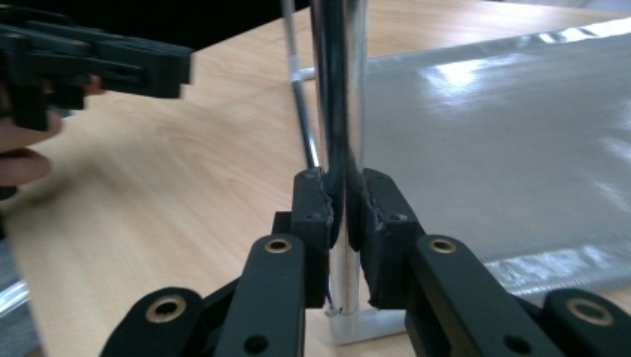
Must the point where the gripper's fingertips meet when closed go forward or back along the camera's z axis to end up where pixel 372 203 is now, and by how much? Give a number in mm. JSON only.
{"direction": "back", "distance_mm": 28}

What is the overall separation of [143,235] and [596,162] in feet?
0.93

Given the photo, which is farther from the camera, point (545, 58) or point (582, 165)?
point (545, 58)

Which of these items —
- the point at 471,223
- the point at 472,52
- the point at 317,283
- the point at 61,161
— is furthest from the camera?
the point at 472,52

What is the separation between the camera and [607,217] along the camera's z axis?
167 millimetres

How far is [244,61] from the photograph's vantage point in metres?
0.40

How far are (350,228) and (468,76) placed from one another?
0.896 feet

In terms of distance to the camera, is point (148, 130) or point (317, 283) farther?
point (148, 130)

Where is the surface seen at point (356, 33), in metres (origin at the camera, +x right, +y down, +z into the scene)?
(0.008, -0.029, 0.063)

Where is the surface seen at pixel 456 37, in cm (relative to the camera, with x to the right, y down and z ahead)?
(16.4, -16.3, 37.0)

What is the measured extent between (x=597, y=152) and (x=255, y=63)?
0.33 meters

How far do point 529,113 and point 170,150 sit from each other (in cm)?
28.4

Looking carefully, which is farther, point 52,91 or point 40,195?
point 40,195

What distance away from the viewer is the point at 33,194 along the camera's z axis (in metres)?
0.24

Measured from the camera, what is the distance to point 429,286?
0.06 m

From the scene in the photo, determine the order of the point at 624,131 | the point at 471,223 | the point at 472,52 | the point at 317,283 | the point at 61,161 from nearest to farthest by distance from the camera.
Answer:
the point at 317,283 < the point at 471,223 < the point at 624,131 < the point at 61,161 < the point at 472,52

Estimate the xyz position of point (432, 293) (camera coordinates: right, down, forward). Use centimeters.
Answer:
(2.3, 2.2, 6.2)

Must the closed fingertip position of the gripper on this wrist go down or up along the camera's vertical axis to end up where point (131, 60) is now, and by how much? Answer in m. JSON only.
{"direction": "up", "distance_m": 0.070}

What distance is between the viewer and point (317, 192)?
8.9 cm

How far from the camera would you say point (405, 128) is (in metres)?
0.25

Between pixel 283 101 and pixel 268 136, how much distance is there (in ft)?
0.18

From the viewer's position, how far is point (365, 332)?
0.419ft

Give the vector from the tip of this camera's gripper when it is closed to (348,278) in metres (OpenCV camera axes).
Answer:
(0.001, 0.020, -0.019)

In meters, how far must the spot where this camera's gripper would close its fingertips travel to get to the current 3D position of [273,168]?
0.13

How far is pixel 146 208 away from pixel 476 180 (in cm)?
21.4

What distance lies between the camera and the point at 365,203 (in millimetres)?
85

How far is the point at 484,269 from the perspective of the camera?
0.06 meters
